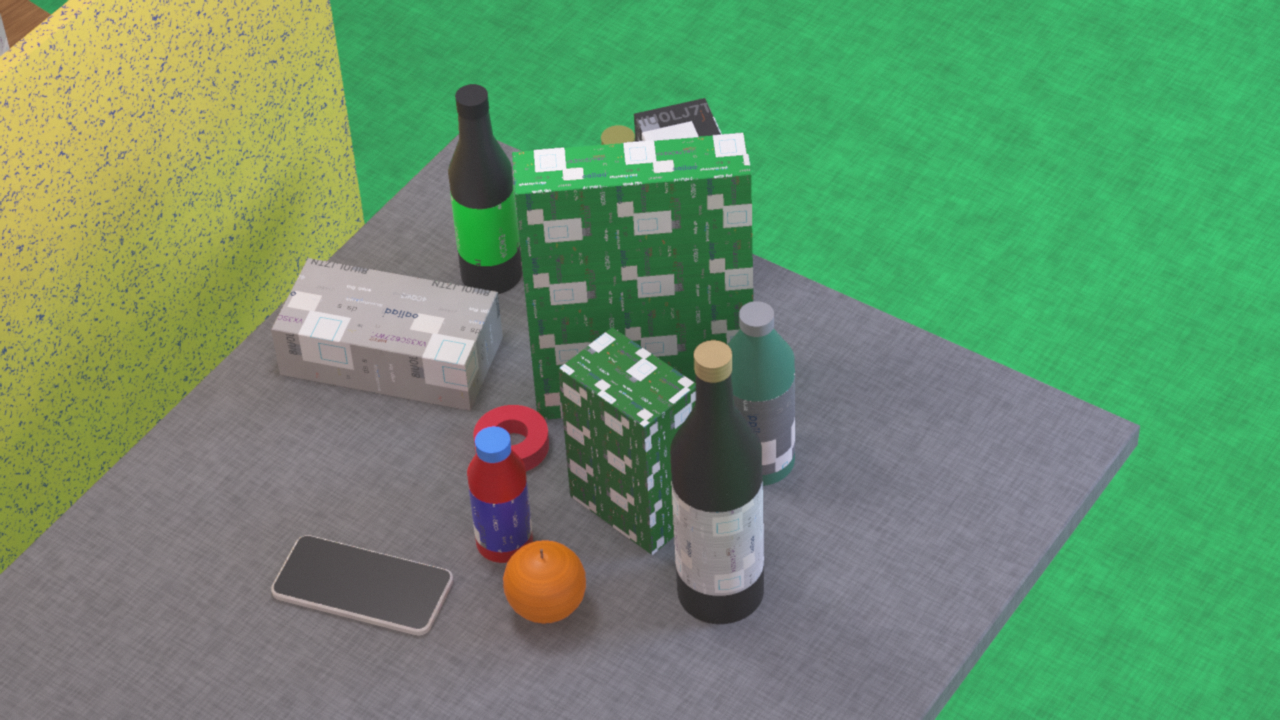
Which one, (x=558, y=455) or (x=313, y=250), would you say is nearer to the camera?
(x=558, y=455)

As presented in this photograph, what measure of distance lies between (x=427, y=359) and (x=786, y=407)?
342mm

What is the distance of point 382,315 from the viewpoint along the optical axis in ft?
8.70

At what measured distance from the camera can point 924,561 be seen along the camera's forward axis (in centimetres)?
250.7

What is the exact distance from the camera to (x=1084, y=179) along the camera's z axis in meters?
3.79

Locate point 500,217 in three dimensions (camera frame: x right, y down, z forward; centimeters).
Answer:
(-13.1, -13.4, 268.4)

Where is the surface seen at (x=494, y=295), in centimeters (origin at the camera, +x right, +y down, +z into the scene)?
(-13.6, -6.0, 266.4)

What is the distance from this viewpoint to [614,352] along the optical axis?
2461mm

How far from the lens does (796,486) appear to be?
2572 mm

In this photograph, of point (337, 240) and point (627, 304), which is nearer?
point (627, 304)

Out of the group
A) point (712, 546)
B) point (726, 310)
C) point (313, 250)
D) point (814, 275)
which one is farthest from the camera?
point (814, 275)

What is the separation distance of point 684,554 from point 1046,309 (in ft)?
4.34

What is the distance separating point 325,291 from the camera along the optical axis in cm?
267.7

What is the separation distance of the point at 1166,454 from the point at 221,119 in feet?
4.15

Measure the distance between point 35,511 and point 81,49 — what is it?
1.651ft

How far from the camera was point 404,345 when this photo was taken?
2.62 meters

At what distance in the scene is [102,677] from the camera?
2.46 meters
